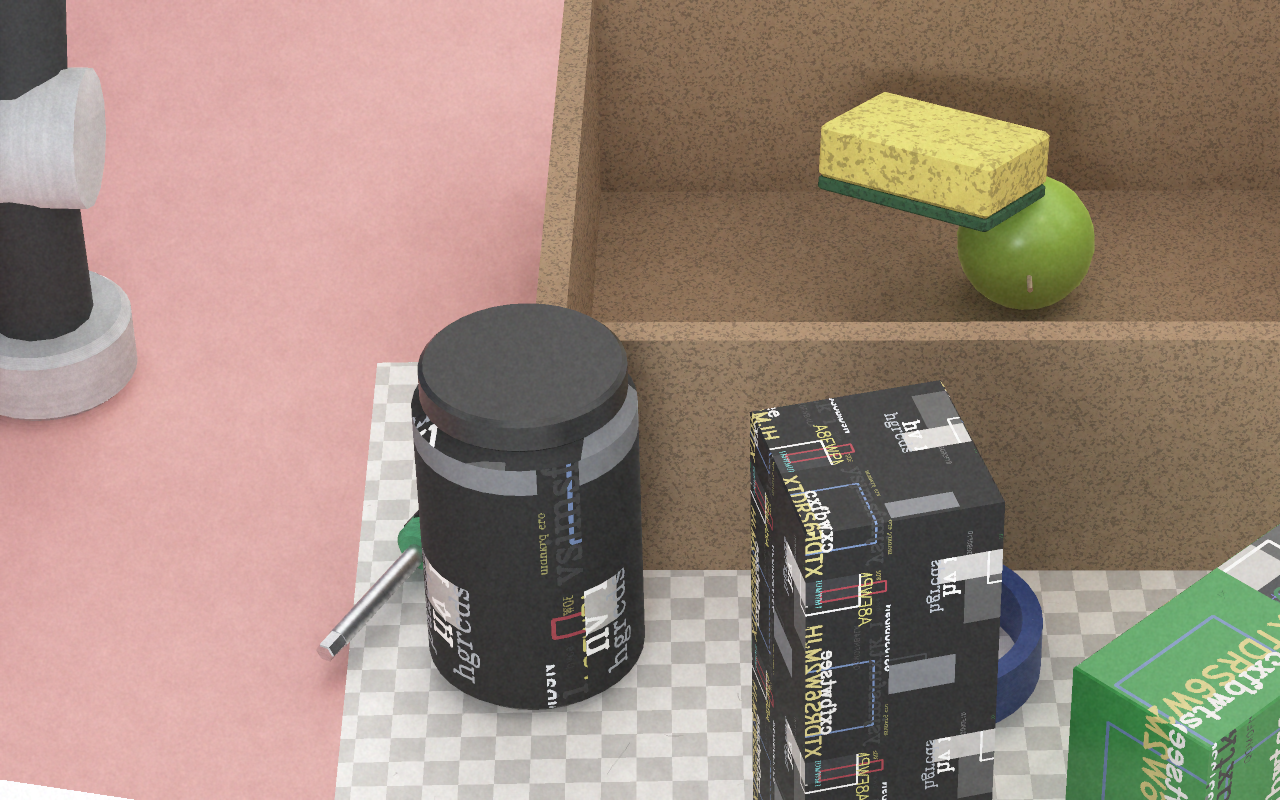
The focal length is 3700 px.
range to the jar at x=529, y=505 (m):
1.43
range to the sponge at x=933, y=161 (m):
1.64
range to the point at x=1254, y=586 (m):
1.43
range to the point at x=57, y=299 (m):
1.65
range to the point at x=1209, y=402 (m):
1.51
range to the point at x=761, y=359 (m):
1.51
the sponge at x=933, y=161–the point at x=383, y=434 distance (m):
0.27
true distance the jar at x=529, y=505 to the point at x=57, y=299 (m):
0.32
